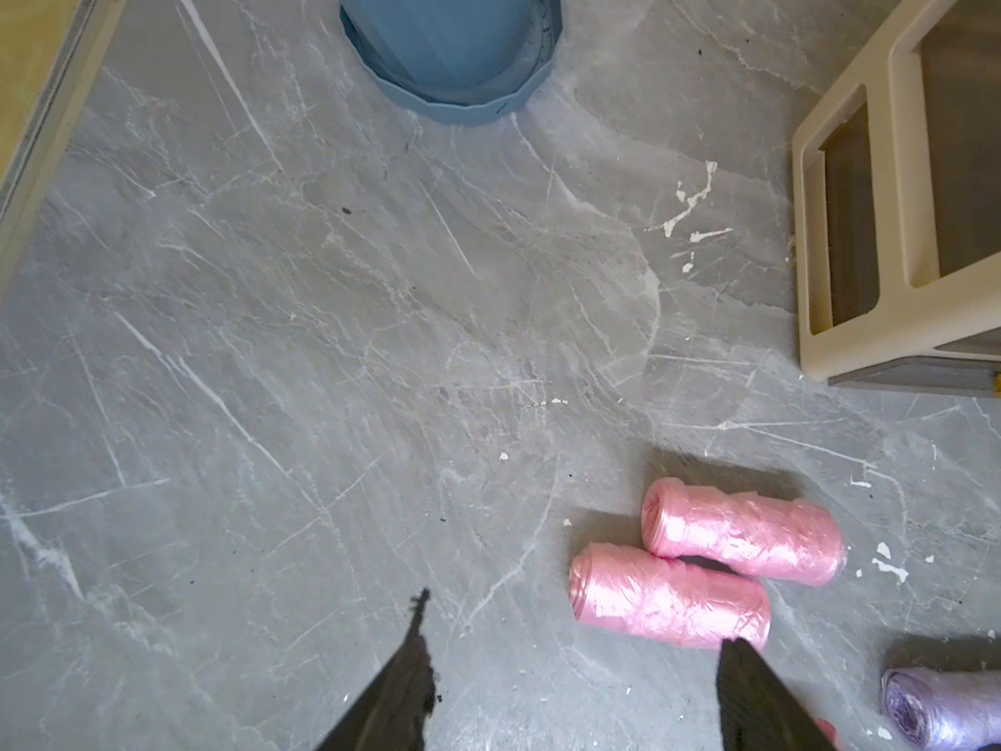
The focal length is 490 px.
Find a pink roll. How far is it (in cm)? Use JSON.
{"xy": [639, 594], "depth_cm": 24.0}
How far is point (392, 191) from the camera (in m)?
0.290
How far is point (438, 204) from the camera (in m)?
0.292
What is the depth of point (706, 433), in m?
0.290
